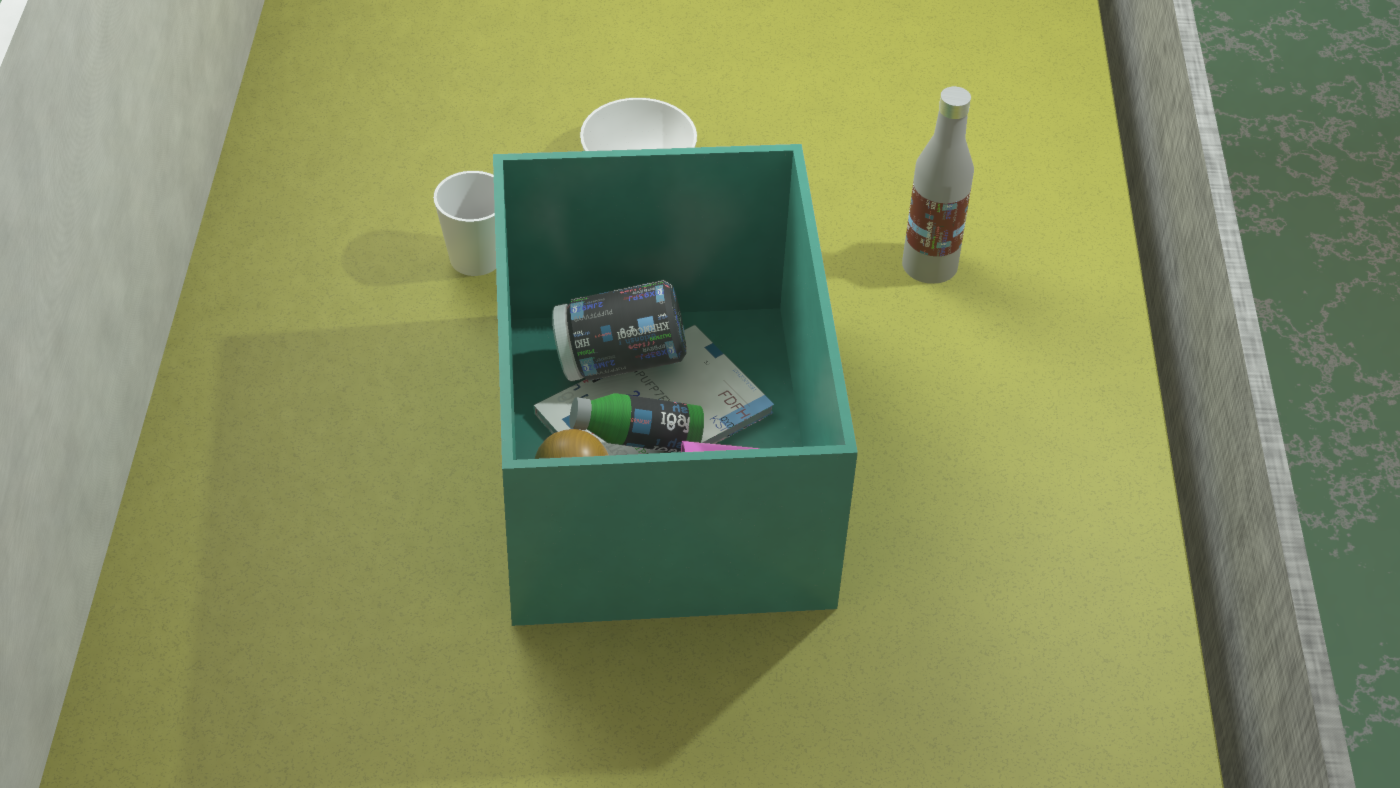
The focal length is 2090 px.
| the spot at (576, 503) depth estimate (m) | 1.79 |
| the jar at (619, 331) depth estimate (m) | 2.04 |
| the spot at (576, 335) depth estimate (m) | 2.04 |
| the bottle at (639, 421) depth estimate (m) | 1.98 |
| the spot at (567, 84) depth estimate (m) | 2.44 |
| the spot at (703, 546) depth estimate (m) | 1.85 |
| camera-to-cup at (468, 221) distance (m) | 2.14 |
